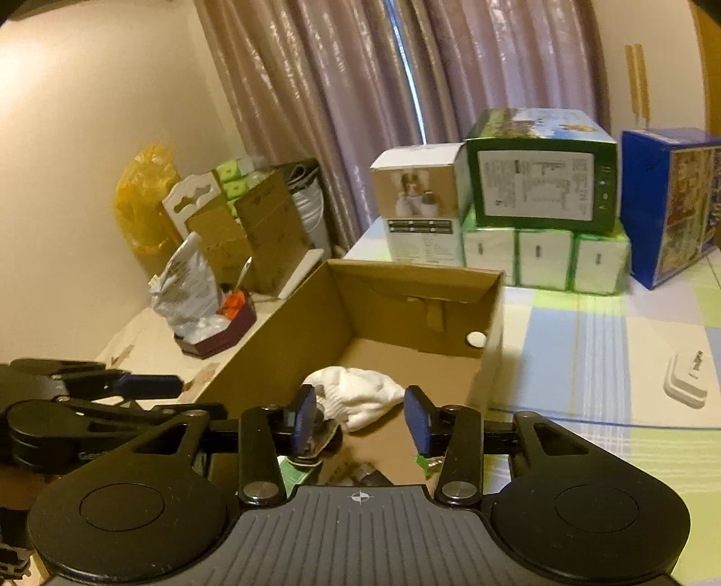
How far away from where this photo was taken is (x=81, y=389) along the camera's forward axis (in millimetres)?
162

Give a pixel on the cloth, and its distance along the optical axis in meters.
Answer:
(361,395), 0.342 meters

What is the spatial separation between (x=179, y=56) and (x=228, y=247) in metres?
1.303

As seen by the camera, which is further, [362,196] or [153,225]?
[362,196]

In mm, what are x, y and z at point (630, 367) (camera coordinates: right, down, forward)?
(328, 67, 307)

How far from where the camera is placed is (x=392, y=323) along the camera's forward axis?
420 mm

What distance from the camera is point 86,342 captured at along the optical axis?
1.169 metres

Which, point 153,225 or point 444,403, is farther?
point 153,225

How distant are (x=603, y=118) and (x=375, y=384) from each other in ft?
4.636

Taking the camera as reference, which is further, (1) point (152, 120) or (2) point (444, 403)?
(1) point (152, 120)

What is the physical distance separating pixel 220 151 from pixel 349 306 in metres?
1.760

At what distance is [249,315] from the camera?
42.44 inches

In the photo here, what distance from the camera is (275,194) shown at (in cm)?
126.8

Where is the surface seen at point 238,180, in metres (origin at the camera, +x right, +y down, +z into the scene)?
(-0.515, -0.560, 1.295)

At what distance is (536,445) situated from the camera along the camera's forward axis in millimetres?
68

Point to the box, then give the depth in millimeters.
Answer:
[293,324], 372 millimeters

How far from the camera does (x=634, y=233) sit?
37.2cm

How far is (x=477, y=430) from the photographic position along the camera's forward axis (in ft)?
0.266

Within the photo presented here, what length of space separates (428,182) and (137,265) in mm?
1501
